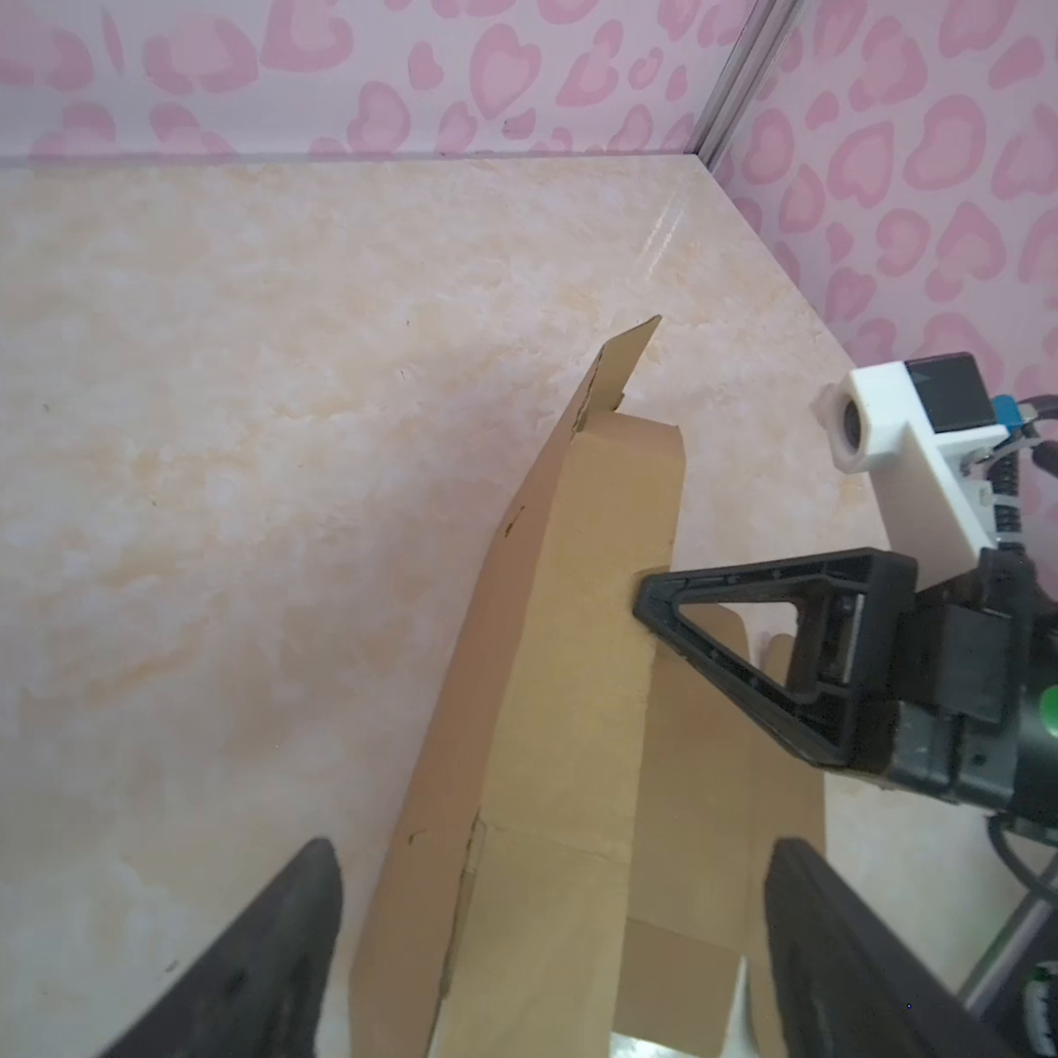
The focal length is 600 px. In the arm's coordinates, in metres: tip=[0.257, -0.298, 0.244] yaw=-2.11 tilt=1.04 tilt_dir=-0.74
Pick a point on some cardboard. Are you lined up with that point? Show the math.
Cardboard: at (488, 957)
Going straight down, the gripper lands at: (434, 899)
Offset right in the image ≈ 0.015 m
Offset up in the image ≈ -0.013 m
Image right, in the arm's axes = (cos(yaw), sin(yaw)) = (cos(-2.11), sin(-2.11)) = (-0.513, -0.858)
Image up, in the arm's axes = (-sin(yaw), cos(yaw)) = (0.858, -0.513)
Move = offset right × image right + offset up × image up = 0.015 × (-0.513, -0.858) + (-0.013) × (0.858, -0.513) = (-0.019, -0.006) m
Goal = tip + move = (0.257, -0.298) + (-0.019, -0.006) = (0.238, -0.304) m
Length of the move = √((-0.019)² + (-0.006)²) = 0.01992 m
Lined up (within 0.02 m)? 0.01992 < 0.02, so yes
